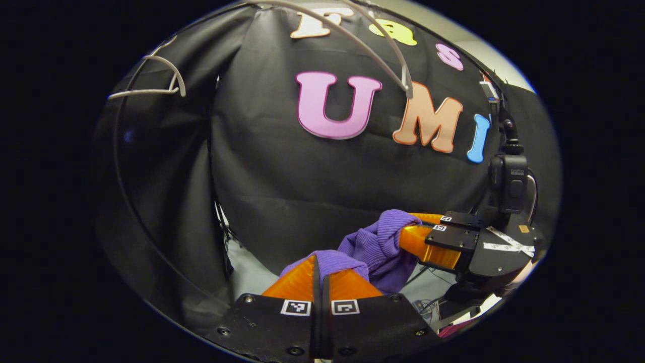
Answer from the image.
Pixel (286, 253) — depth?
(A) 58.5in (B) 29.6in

B

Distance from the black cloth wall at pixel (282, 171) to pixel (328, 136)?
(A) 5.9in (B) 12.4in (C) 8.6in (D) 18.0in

C

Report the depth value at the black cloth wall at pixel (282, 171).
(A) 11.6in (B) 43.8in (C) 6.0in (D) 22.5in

D

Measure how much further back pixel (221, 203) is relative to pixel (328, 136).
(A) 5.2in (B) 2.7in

A

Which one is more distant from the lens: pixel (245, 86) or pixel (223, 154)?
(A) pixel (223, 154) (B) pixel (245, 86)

A

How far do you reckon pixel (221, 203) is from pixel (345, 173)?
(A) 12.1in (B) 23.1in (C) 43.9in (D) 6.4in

B

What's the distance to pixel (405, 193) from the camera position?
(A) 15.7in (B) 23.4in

B

